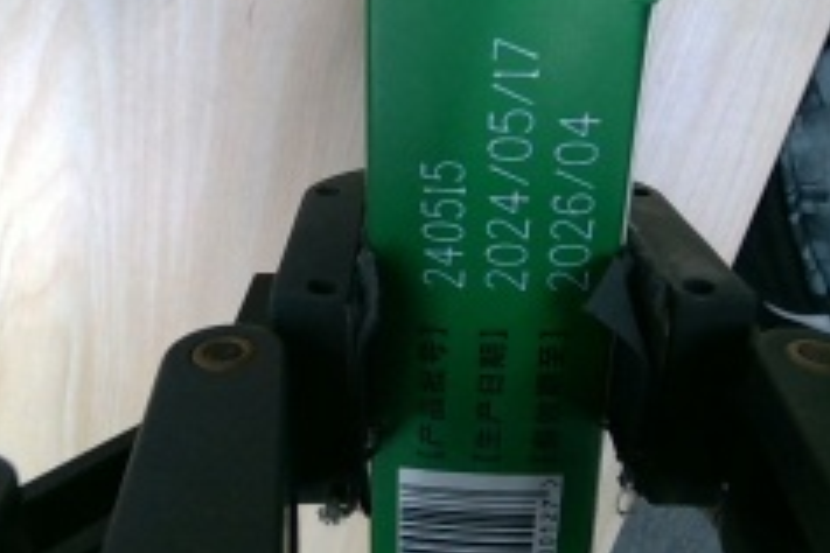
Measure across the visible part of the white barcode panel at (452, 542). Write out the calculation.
Actual size ≈ 2.0 cm
Edges: (397, 542), (555, 542)
Size in pixels = 555 − 397 = 158 px
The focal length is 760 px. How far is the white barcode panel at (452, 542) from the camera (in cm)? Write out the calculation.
Distance = focal length × actual size / size in pixels = 760 × 2.0 / 158 = 9.6 cm
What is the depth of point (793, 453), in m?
0.062
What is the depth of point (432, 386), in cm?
9.3
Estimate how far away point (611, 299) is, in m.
0.086
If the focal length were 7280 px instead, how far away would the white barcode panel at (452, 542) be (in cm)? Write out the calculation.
Distance = focal length × actual size / size in pixels = 7280 × 2.0 / 158 = 92.2 cm
